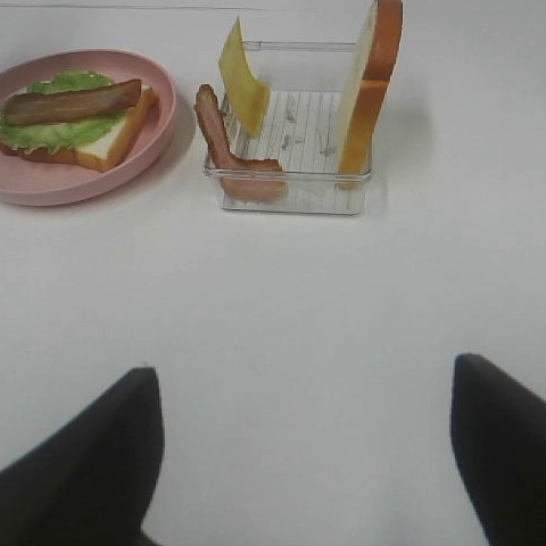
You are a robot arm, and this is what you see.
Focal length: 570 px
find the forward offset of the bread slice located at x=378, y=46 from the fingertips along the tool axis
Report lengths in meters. 0.324 m or so.
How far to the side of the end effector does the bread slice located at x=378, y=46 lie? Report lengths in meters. 0.062 m to the right, more or less.
